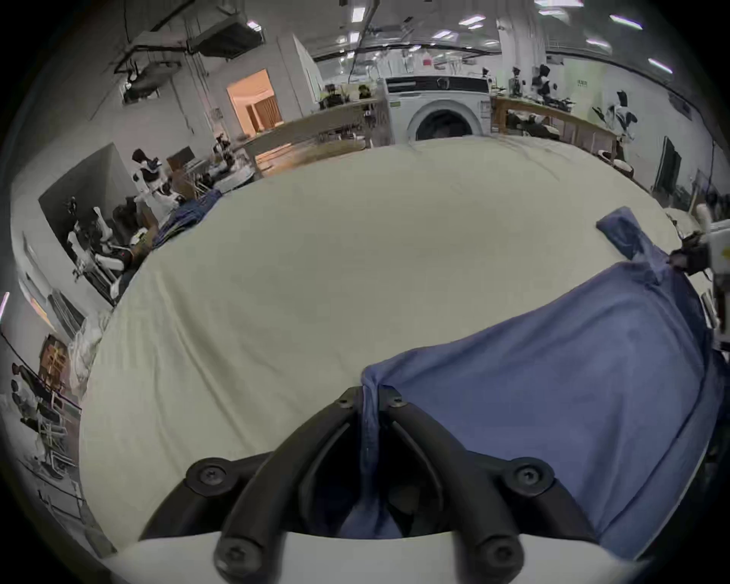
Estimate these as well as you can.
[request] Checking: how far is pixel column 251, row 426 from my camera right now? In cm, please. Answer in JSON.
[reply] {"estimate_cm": 14.6}
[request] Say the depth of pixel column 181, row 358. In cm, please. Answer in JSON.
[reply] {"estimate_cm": 20.4}
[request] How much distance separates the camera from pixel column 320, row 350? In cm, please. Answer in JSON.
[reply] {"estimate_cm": 18.6}
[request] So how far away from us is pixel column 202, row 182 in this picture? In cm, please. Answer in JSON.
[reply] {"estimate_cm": 269.5}
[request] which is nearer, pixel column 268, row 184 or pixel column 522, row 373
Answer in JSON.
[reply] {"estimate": "pixel column 522, row 373"}
